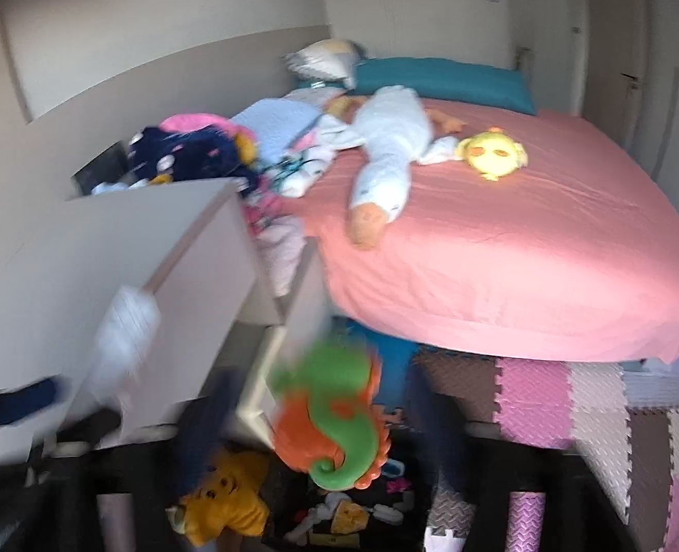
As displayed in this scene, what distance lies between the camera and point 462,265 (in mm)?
725

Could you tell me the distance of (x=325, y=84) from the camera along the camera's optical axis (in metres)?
1.54

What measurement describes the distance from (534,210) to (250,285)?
761mm

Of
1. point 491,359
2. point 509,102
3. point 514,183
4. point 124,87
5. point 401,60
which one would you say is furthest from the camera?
point 401,60

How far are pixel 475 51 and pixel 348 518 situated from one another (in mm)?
3087

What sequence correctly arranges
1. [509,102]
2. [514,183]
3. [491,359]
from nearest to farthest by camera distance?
1. [514,183]
2. [491,359]
3. [509,102]

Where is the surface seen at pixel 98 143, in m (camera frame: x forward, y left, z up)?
(0.551, 0.580, 0.335)

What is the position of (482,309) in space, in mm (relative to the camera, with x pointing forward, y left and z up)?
(792, -391, -88)

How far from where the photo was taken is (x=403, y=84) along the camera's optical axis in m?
1.47

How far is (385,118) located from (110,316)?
925 mm

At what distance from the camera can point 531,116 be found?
53.70 inches

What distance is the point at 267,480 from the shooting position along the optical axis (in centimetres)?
73.7

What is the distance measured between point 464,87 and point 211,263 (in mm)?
1685

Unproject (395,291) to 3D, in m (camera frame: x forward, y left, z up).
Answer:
(0.828, -0.149, -0.040)

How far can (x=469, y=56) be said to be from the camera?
2037mm

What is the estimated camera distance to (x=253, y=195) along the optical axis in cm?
69.9

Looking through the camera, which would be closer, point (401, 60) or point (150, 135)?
point (150, 135)

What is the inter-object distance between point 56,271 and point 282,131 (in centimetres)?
74.6

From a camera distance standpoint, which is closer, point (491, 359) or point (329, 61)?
point (491, 359)

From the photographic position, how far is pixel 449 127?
1090 millimetres

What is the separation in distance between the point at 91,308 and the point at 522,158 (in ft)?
3.65

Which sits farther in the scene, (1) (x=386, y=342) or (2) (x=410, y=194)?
(1) (x=386, y=342)

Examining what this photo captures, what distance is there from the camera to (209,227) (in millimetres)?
352
